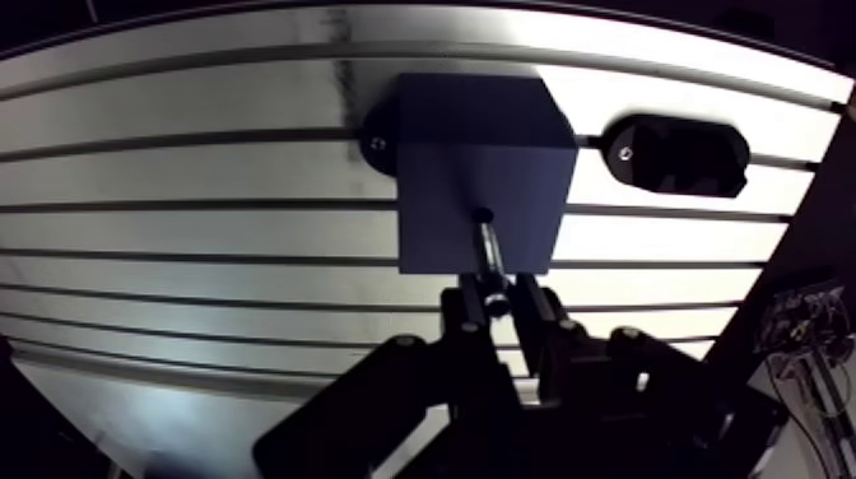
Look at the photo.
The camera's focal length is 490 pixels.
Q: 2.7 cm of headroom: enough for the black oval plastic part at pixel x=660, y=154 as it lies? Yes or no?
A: No.
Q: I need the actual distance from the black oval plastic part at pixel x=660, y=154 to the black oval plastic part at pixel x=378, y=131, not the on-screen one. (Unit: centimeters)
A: Approximately 15.4 cm.
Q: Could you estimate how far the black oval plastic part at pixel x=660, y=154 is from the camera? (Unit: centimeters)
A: It's 23.8 cm away.
